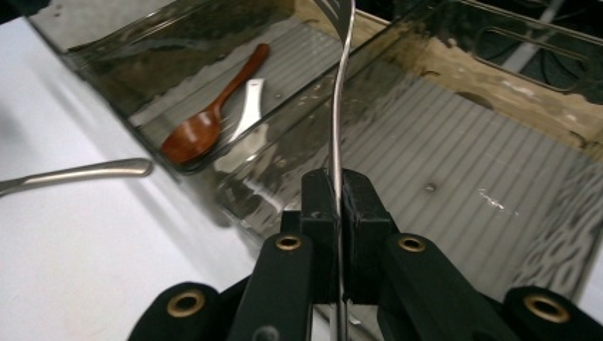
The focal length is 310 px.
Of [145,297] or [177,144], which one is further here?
[177,144]

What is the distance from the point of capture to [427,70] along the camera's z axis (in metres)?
0.311

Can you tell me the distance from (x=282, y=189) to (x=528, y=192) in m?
0.188

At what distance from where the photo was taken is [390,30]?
0.775 feet

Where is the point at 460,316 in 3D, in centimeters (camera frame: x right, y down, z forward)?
(2.6, 2.4, 5.0)

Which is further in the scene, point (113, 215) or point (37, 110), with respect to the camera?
point (37, 110)

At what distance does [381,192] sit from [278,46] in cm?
22.0

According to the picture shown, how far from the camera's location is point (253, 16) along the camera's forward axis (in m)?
0.341

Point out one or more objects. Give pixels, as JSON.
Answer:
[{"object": "silver metal utensil", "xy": [339, 107]}]

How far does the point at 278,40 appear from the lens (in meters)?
0.366

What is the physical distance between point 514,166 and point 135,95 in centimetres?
34.3

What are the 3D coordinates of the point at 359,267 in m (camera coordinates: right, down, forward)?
(0.014, 0.024, 0.076)

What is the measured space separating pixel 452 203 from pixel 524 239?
50 millimetres

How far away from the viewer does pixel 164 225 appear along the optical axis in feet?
0.778

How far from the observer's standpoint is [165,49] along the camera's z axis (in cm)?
29.3

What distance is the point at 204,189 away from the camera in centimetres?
18.9

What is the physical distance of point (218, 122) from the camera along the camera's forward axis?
27.7 centimetres

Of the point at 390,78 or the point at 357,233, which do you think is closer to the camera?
the point at 357,233
